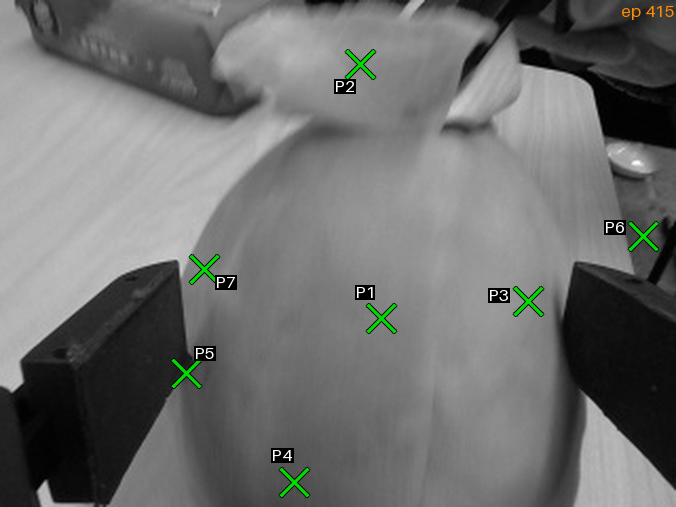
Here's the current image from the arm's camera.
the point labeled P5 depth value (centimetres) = 9
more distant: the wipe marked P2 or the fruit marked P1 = wipe
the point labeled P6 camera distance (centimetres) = 126
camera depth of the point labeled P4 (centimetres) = 8
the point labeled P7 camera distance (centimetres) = 10
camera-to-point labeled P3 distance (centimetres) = 9
